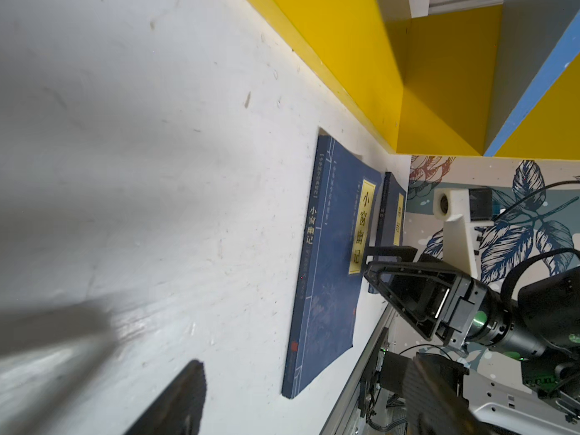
Given 3 inches, is the spot at pixel [264, 158] nearer the camera than that?
[a] No
[b] Yes

a

Find the depth of the spot at pixel [148, 276].
[a] 4.1 inches
[b] 14.2 inches
[c] 7.7 inches
[d] 26.4 inches

a

Which is the closer of the two, the spot at pixel [116, 85] or the spot at pixel [296, 156]?
[a] the spot at pixel [296, 156]
[b] the spot at pixel [116, 85]

b

Depth of the spot at pixel [237, 28] from the viewer?
[a] 8.7 inches
[b] 27.7 inches
[c] 4.9 inches
[d] 15.5 inches

c

What's the camera's distance to the spot at pixel [25, 40]?
[a] 2.7 inches
[b] 8.8 inches
[c] 4.8 inches

a

How far apart, point to point, are the spot at pixel [296, 156] and the spot at pixel [237, 28]?
[a] 3.1 inches
[b] 0.7 inches
[c] 1.9 inches
[d] 1.1 inches

a

What's the range from the camera to the spot at pixel [175, 172]?
[a] 1.9 inches
[b] 4.2 inches
[c] 2.8 inches

b

